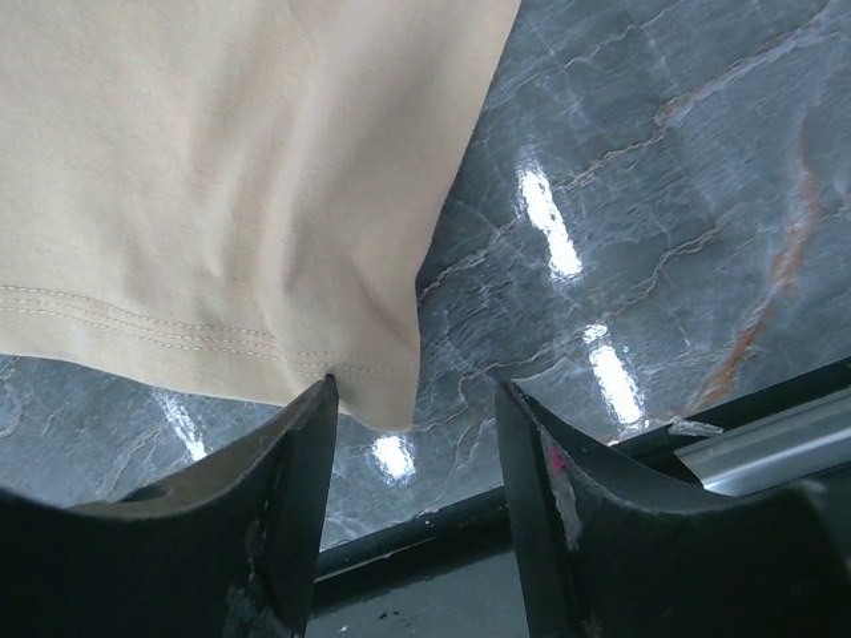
Prompt: How deep is the cloth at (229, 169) relative to the fingertips, in the gripper's pointing direction?
Response: Approx. 43mm.

Prompt: How much left-right adjustment before the fingers are lined up with the cloth?
Response: 51mm to the left.

